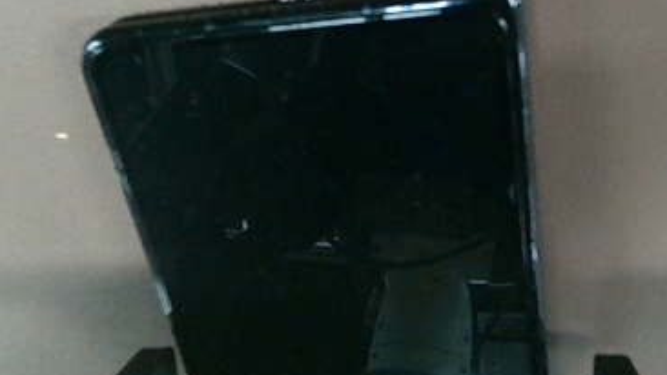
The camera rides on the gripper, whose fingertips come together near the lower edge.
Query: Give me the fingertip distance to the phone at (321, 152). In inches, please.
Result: around 2.8 inches
